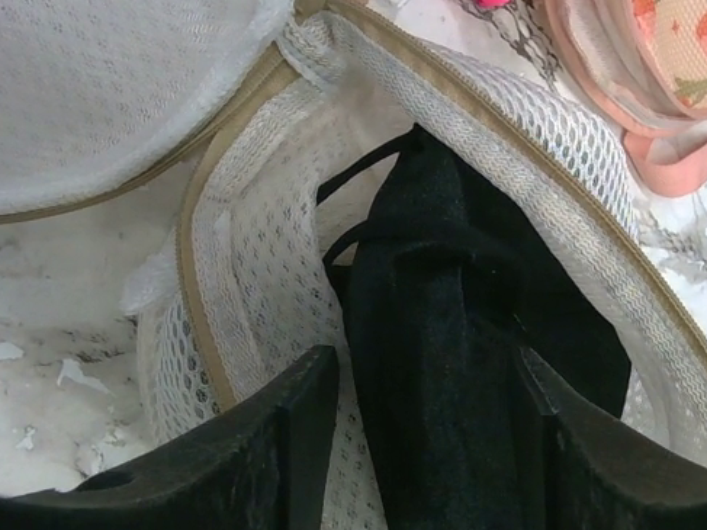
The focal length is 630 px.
Prompt: Fingertips to the laundry bag located at (250,247), what's the distance? Use cm.
Response: 4.8 cm

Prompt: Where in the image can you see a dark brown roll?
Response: I don't see the dark brown roll anywhere in the frame.

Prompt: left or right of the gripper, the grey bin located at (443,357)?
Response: I can't tell, because I don't see any grey bin.

